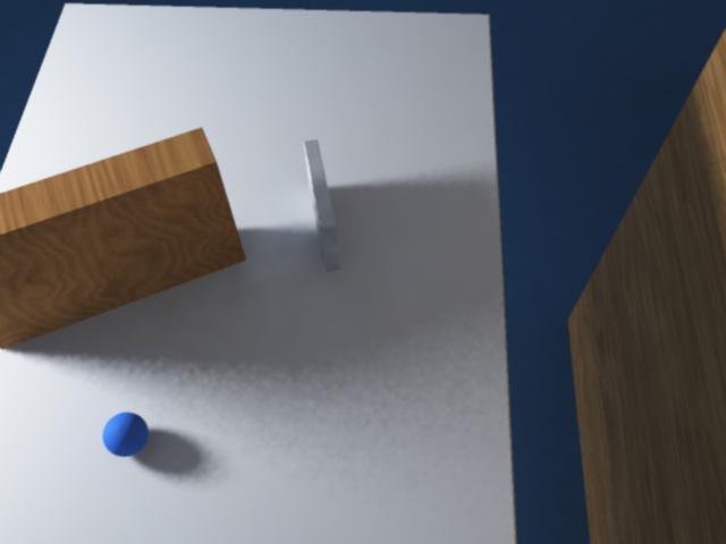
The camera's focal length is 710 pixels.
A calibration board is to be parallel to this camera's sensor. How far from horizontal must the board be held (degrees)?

about 30 degrees

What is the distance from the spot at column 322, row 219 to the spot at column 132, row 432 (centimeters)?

about 25.9 cm

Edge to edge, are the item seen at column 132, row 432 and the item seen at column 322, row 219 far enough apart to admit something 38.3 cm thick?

no

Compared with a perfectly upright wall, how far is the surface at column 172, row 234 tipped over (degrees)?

about 0 degrees

